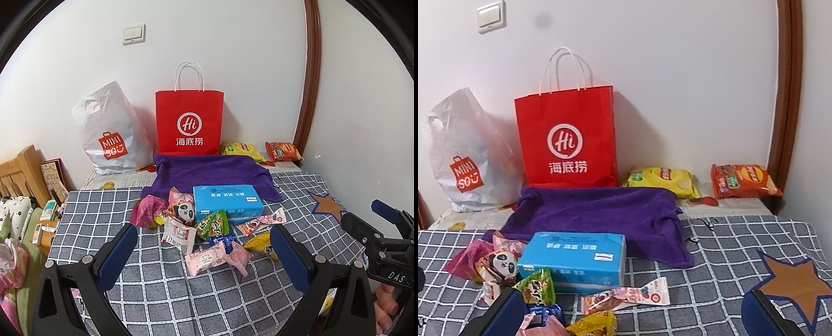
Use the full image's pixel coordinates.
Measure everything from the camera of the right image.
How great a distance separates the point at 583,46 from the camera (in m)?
0.602

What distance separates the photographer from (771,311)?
73 mm

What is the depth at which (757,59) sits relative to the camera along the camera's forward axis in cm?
59.7

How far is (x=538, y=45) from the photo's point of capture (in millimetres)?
596

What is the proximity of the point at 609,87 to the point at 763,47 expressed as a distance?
44.3 centimetres

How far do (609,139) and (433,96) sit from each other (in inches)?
23.84

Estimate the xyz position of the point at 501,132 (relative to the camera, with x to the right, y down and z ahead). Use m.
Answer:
(-0.360, -0.119, 0.683)

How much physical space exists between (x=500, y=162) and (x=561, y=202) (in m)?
0.191

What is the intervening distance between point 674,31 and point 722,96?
216 millimetres

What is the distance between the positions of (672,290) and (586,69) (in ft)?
1.809

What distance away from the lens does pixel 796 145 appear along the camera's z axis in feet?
1.984

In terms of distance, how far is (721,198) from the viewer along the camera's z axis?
629 millimetres

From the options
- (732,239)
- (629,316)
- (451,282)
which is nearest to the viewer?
(629,316)

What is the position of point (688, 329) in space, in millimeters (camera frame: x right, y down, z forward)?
(82, 204, 271)

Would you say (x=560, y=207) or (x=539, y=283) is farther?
(x=560, y=207)

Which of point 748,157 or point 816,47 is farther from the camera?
point 748,157

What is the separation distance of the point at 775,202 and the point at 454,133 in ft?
2.998

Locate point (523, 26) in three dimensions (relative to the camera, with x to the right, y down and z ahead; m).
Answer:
(-0.267, -0.393, 0.573)

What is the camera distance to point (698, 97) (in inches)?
25.60

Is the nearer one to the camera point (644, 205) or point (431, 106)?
point (644, 205)

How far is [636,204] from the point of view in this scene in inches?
22.84

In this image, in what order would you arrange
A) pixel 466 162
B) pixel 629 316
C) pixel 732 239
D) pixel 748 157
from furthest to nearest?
pixel 748 157
pixel 466 162
pixel 732 239
pixel 629 316

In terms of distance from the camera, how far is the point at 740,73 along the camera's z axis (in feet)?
2.026
